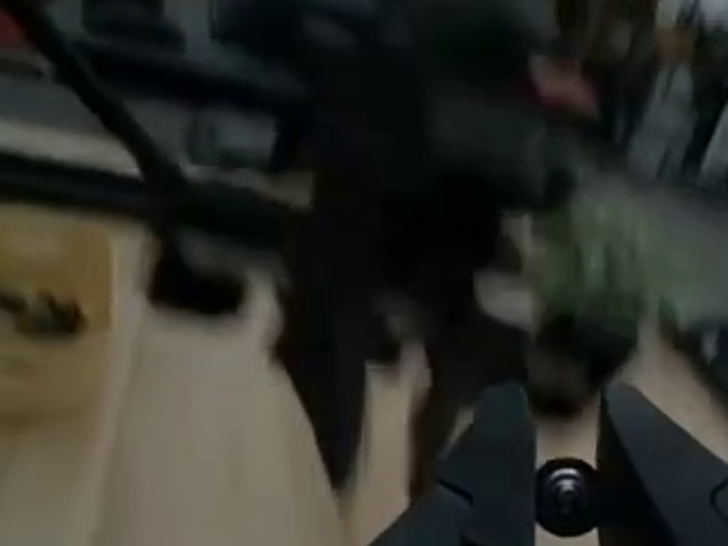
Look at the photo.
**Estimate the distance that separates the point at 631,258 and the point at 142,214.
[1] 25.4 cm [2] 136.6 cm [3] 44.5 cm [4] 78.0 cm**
[3]

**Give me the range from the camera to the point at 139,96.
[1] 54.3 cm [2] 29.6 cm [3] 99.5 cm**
[3]

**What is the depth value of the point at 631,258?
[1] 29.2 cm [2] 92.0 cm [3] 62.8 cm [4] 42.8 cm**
[3]

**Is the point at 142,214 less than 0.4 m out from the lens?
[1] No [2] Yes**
[1]

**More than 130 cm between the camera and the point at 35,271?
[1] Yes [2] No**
[2]

